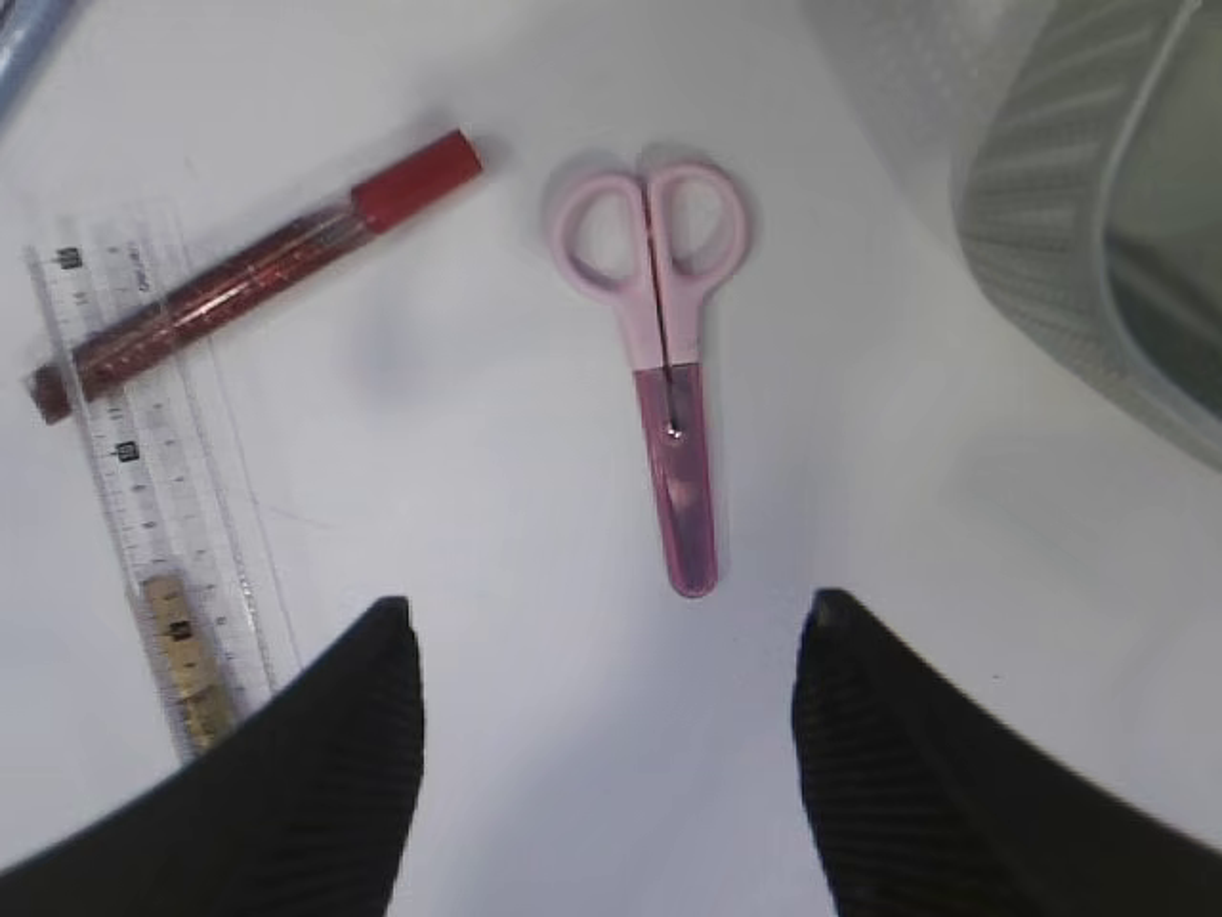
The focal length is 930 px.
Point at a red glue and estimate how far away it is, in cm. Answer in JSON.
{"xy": [251, 279], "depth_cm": 24.0}
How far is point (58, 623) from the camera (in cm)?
26.2
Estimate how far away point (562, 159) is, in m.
0.253
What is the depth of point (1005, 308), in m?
0.260
